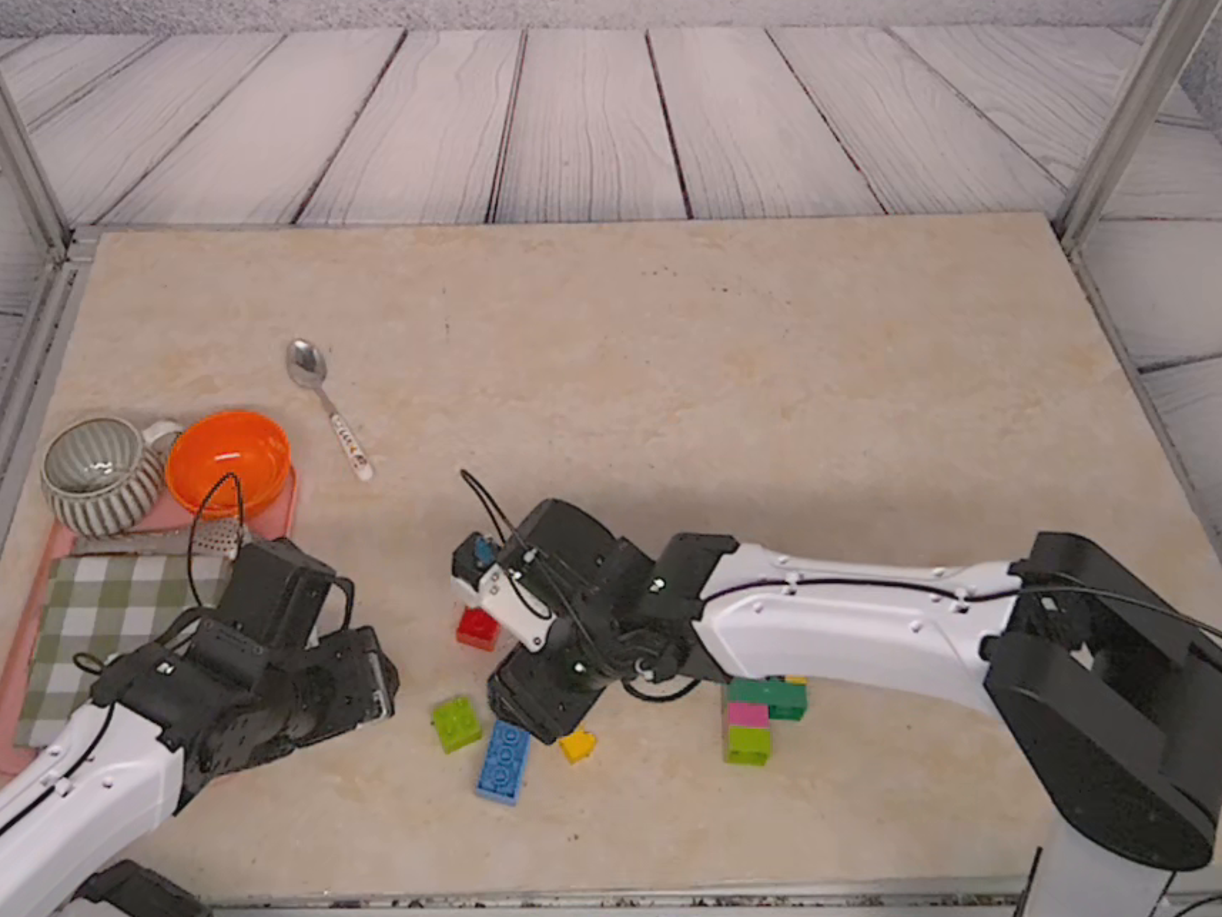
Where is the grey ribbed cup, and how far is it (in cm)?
(103, 477), 101.8 cm
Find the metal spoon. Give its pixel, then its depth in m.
(305, 358), 1.095 m
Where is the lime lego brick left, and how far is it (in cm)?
(458, 723), 85.9 cm
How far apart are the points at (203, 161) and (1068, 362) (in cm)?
95.2
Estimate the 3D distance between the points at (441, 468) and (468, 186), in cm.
35.6
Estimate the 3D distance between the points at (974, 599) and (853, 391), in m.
0.600
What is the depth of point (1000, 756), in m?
0.854
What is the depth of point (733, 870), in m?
0.803
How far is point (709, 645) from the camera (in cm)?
61.5
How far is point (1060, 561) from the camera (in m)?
0.499
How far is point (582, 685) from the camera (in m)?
0.754
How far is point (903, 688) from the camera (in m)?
0.545
